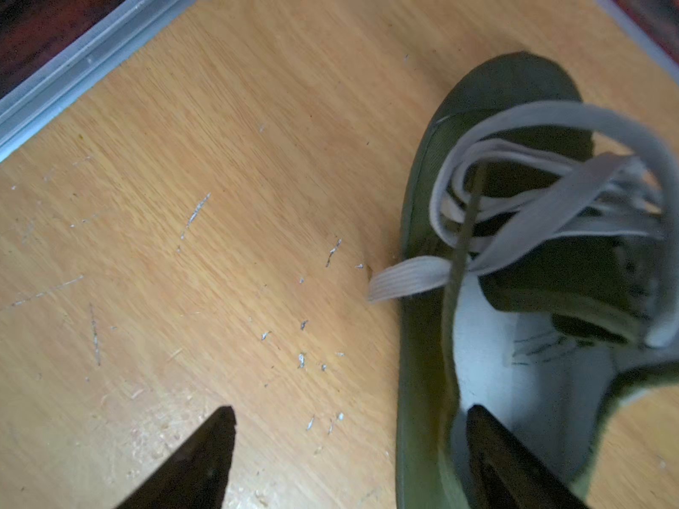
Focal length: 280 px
sensor-to-point x=333, y=466 distance (centimetres): 15.9
range point x=460, y=475 to point x=66, y=228 (centimetres): 22.3
3D distance between point x=333, y=466 and point x=176, y=178 (centimetres): 18.2
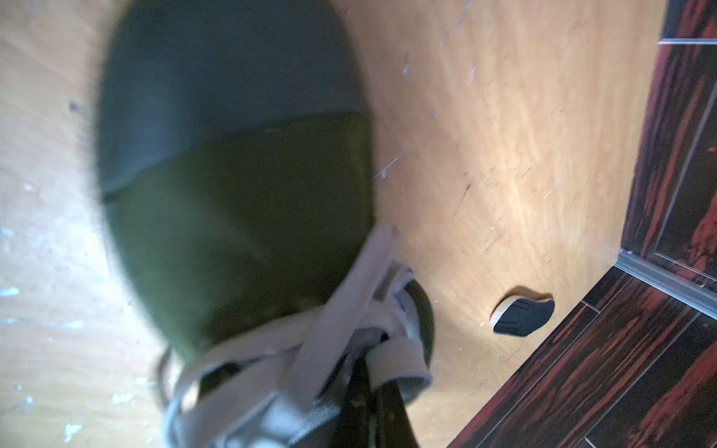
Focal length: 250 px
sensor-to-point x=88, y=254 distance (centimetres): 10.6
range point x=88, y=254 to point x=601, y=384 (centimetres): 82.1
3D distance between point x=529, y=34 and point x=110, y=227 (centimetres): 25.0
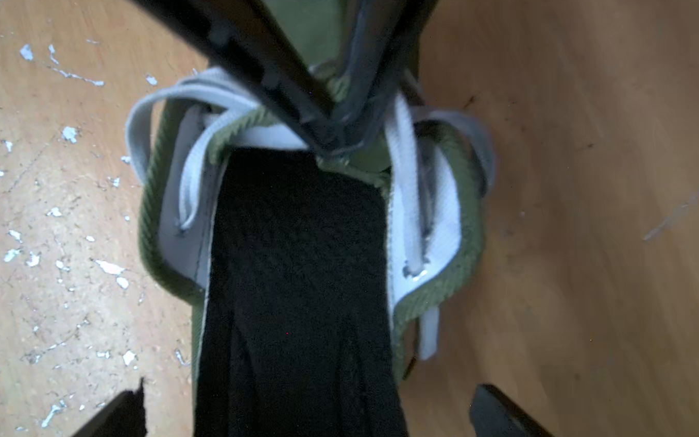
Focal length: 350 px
sensor-to-point x=135, y=54 distance (centimetres): 18.1
range point x=464, y=321 to point x=20, y=429 (centimetres): 24.5
3D distance between point x=68, y=432 and point x=128, y=41 (centimetres): 20.1
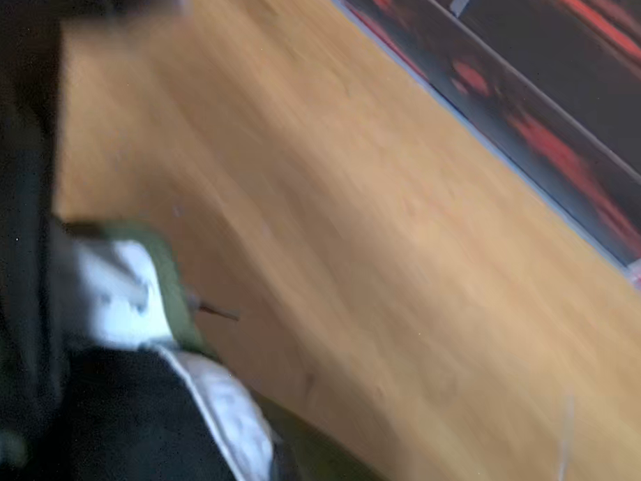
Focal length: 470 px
sensor-to-point x=445, y=296 distance (centimetres): 29.0
range point x=466, y=212 to point x=213, y=114 (centimetres): 18.1
3D distance between point x=328, y=155 and point x=426, y=150 (centimetres): 8.4
